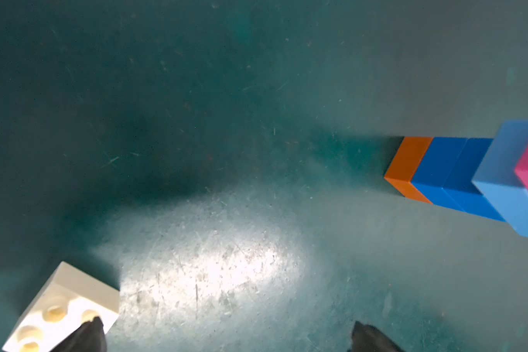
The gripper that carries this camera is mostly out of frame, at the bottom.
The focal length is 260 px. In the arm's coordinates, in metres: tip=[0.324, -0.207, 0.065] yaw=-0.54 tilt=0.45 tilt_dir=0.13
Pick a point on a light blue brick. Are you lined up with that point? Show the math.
Light blue brick: pixel (513, 185)
Spot straight below the gripper: (195, 272)
Offset right in the image ~ 0.116 m
Offset up in the image ~ 0.049 m
Image right, in the arm's axes = (cos(yaw), sin(yaw)) = (cos(-0.54), sin(-0.54)) = (0.858, -0.514)
Image up, in the arm's axes = (-sin(yaw), cos(yaw)) = (0.514, 0.858)
Move = offset right * image right + offset up * image up = 0.116 * (0.858, -0.514) + 0.049 * (0.514, 0.858) = (0.125, -0.018) m
New position = tip + move = (0.324, -0.207) + (0.125, -0.018) = (0.449, -0.225) m
Distance to move = sqrt(0.125**2 + (-0.018)**2) = 0.126 m
Lined up (within 0.02 m)? 0.126 >= 0.02, so no
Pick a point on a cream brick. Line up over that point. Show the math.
Cream brick: pixel (65, 310)
Spot straight below the gripper: (195, 272)
Offset right in the image ~ -0.059 m
Offset up in the image ~ 0.004 m
Image right, in the arm's axes = (cos(yaw), sin(yaw)) = (cos(-0.54), sin(-0.54)) = (0.858, -0.514)
Image up, in the arm's axes = (-sin(yaw), cos(yaw)) = (0.514, 0.858)
Move = offset right * image right + offset up * image up = -0.059 * (0.858, -0.514) + 0.004 * (0.514, 0.858) = (-0.049, 0.034) m
New position = tip + move = (0.324, -0.207) + (-0.049, 0.034) = (0.275, -0.173) m
Distance to move = sqrt((-0.049)**2 + 0.034**2) = 0.060 m
Lined up to begin with (within 0.02 m)? 0.060 >= 0.02, so no
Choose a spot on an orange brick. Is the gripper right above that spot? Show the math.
Orange brick: pixel (408, 166)
Spot straight below the gripper: (195, 272)
Offset right in the image ~ 0.135 m
Offset up in the image ~ 0.051 m
Image right, in the arm's axes = (cos(yaw), sin(yaw)) = (cos(-0.54), sin(-0.54)) = (0.858, -0.514)
Image up, in the arm's axes = (-sin(yaw), cos(yaw)) = (0.514, 0.858)
Move = offset right * image right + offset up * image up = 0.135 * (0.858, -0.514) + 0.051 * (0.514, 0.858) = (0.142, -0.026) m
New position = tip + move = (0.324, -0.207) + (0.142, -0.026) = (0.466, -0.233) m
Distance to move = sqrt(0.142**2 + (-0.026)**2) = 0.144 m
Lined up (within 0.02 m)? 0.144 >= 0.02, so no
